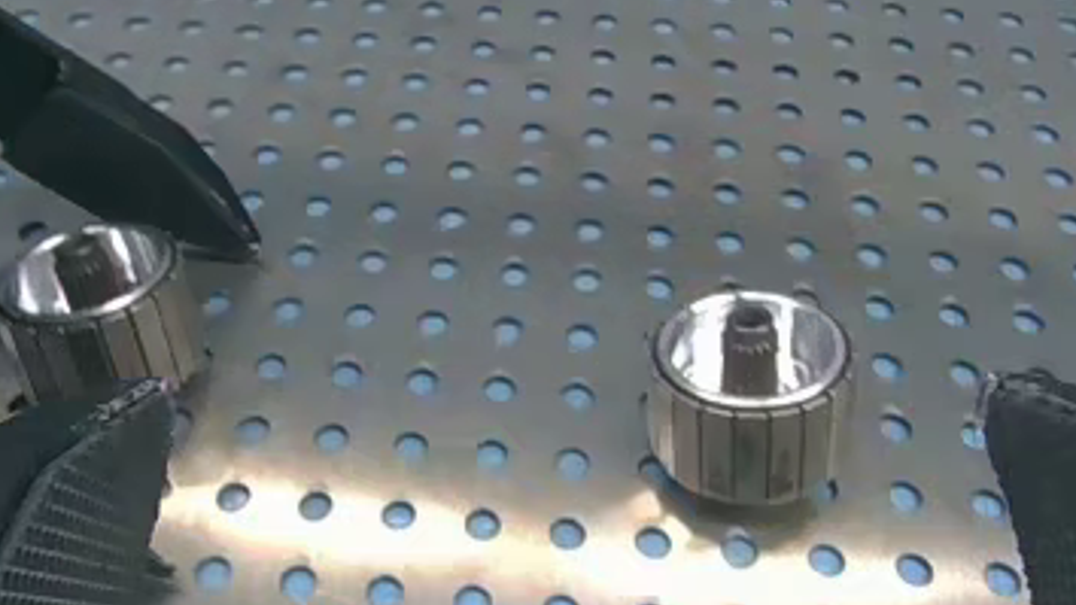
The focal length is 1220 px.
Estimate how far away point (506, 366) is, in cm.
25.7
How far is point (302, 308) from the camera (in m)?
0.267
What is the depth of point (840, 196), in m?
0.291
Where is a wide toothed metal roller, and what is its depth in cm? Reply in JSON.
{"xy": [746, 363], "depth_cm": 21.6}
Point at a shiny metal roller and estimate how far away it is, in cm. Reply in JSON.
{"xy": [98, 308], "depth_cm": 22.6}
